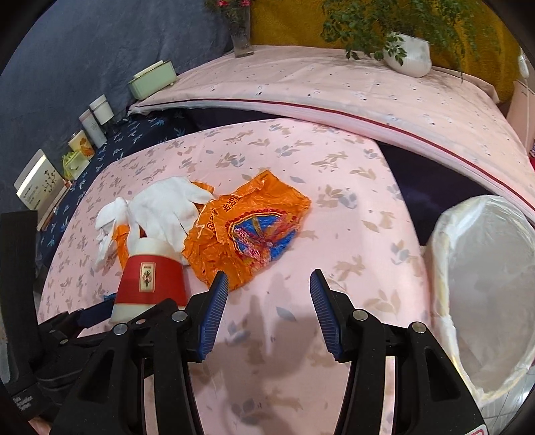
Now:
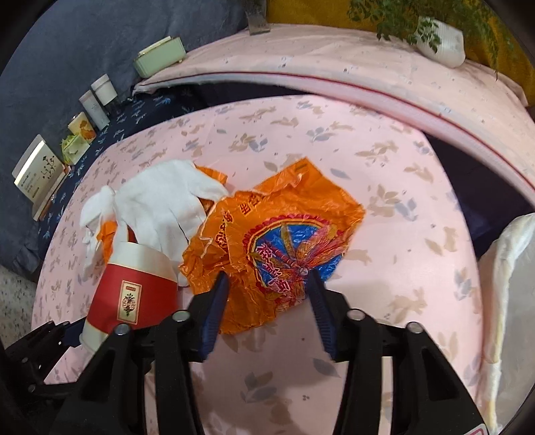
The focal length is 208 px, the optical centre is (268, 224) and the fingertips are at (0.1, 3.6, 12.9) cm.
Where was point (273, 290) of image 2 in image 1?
[247, 255]
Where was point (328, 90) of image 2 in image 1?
[296, 113]
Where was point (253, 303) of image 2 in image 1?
[235, 267]
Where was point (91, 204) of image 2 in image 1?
[106, 211]
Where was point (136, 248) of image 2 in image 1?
[150, 240]
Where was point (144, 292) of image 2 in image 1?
[158, 269]
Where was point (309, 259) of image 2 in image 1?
[273, 237]
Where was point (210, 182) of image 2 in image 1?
[201, 192]
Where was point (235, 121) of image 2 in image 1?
[220, 143]
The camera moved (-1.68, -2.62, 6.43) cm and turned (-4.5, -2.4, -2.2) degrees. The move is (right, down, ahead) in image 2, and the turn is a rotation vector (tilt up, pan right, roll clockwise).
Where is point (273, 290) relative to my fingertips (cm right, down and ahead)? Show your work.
Same point in image 1: (247, 255)
Lens distortion: small
With the camera's turn undone = (247, 255) rotated by (4.5, 2.4, 2.2) degrees = (255, 238)
Parallax in y = 238 - 290 = -52 px
Pixels from centre = 238 - 224 = 14 px
Depth = (focal length * move down - pixels from centre * move ahead) / parallax = (208 * (-2.62) - 14 * 6.43) / (-52) = (-544.96 - 90.02) / (-52) = -634.98 / (-52) = 12.2 cm
Right of the camera = (x - centre x) * depth / focal length = (273 - 268) * 12.2 / 208 = 0.3 cm
Down from the camera = (y - centre y) * depth / focal length = (290 - 224) * 12.2 / 208 = 3.9 cm
Offset = (right, down, depth) - fingertips = (0.3, 3.9, 12.2) - (0.1, 3.6, 12.9) = (0.2, 0.3, -0.7) cm
Would closing now pinch that exact spot? yes
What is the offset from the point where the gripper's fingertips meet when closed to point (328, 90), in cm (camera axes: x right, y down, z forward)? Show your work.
Same point in image 1: (296, 113)
Lens distortion: too large to triangulate
Depth ≈ 23.9 cm
Right of the camera ≈ 8.5 cm
Down from the camera ≈ -18.9 cm
Offset = (right, down, depth) - fingertips = (8.5, -18.9, 23.9) - (0.1, 3.6, 12.9) = (8.4, -22.5, 11.0) cm
Would closing now pinch that exact spot? no
